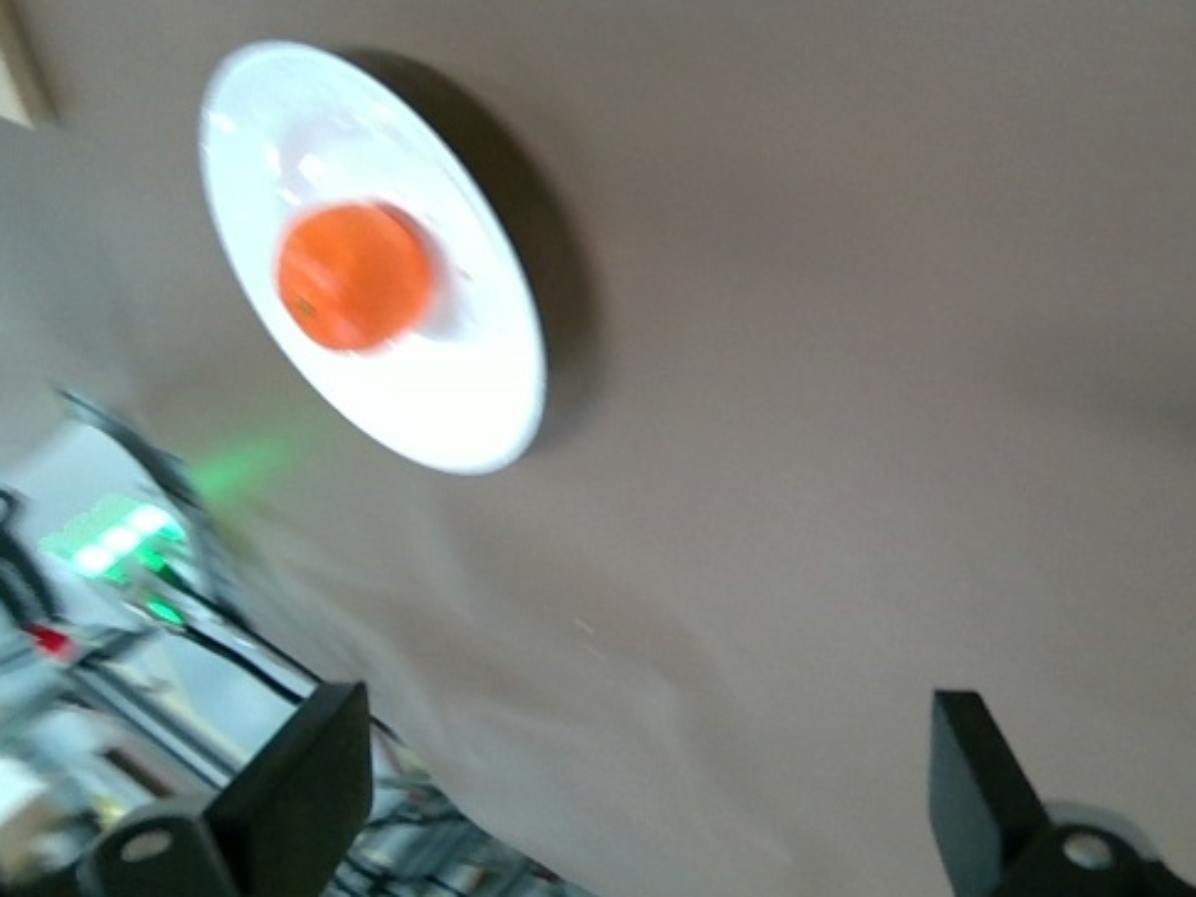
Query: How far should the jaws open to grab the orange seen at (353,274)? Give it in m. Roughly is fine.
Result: about 0.07 m
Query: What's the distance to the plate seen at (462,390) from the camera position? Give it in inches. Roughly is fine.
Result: about 19 in
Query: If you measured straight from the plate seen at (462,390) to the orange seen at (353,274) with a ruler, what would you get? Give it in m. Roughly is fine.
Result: about 0.09 m
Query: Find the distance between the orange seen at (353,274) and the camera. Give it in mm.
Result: about 429 mm
